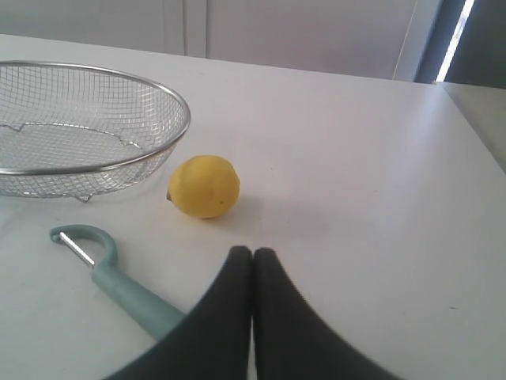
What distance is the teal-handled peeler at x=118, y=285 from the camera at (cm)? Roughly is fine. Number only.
29
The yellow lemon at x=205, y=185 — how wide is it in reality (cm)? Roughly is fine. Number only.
6
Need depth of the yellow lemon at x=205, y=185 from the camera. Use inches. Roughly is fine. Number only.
13
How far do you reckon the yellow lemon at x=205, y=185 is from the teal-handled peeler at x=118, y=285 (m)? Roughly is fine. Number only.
0.10
